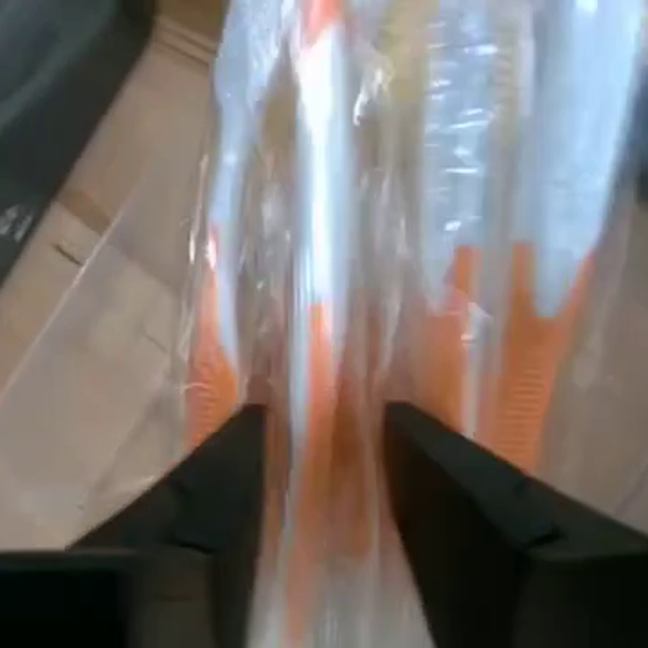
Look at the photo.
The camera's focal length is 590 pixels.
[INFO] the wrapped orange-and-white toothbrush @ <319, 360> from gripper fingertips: 1.4 cm.
